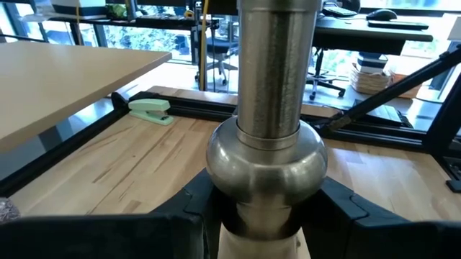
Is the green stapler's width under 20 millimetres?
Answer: Nope.
